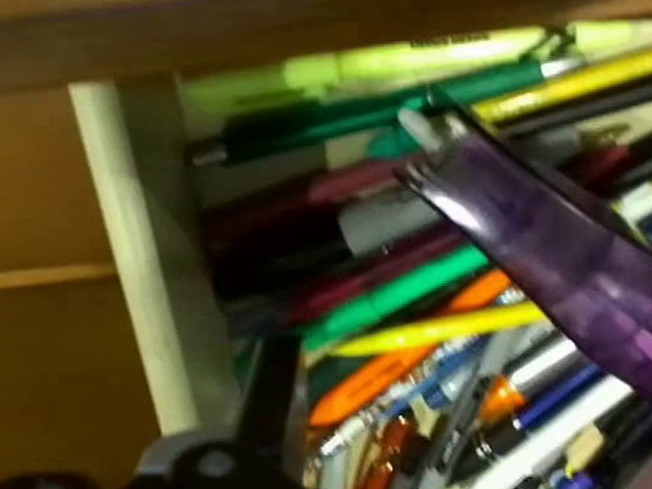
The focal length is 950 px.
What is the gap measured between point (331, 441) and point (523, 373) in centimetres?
7.7

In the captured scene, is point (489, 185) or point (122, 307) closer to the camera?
point (489, 185)

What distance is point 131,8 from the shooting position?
0.689ft

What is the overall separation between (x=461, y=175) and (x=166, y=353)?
0.10 m

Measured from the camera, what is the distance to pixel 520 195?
0.27 meters

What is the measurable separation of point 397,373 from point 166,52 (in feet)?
0.59

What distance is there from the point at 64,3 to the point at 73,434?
289 millimetres

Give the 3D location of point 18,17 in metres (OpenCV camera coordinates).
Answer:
(-0.065, -0.048, 0.207)

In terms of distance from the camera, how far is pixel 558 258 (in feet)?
0.89

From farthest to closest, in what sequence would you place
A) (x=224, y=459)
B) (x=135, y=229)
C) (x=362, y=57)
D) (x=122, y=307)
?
(x=122, y=307), (x=362, y=57), (x=135, y=229), (x=224, y=459)

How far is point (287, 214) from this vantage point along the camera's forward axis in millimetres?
335

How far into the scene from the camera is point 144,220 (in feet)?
0.90

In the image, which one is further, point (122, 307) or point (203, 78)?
point (122, 307)

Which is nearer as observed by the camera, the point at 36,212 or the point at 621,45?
the point at 621,45

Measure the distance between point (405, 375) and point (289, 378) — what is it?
0.22m

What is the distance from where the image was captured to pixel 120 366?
0.51 m

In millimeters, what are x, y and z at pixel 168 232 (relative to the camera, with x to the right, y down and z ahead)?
(-47, -4, 292)

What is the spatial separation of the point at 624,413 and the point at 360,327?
0.11m

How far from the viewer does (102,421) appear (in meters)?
0.47

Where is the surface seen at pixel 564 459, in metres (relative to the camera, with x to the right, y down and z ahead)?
(0.094, 0.085, 0.367)

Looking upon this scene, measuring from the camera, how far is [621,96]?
1.027 feet

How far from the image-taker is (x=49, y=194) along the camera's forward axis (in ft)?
2.58

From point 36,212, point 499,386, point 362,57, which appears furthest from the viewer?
point 36,212
